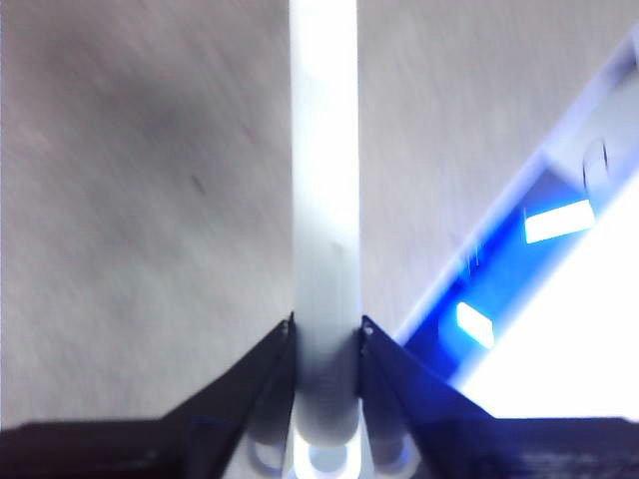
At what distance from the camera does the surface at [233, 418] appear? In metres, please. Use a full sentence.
The distance from the camera to the surface at [233, 418] is 0.078 metres.
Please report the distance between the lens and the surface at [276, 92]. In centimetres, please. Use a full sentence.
From the lens, the surface at [276, 92] is about 27.2 centimetres away.
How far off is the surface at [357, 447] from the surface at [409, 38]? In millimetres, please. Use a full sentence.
As the crow flies, the surface at [409, 38] to the surface at [357, 447] is 237 millimetres.
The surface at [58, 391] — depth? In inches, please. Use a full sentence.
From the viewpoint of this photo, the surface at [58, 391] is 10.6 inches away.
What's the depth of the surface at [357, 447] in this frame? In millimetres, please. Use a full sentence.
The surface at [357, 447] is at a depth of 119 millimetres.
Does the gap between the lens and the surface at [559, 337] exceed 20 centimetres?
Yep
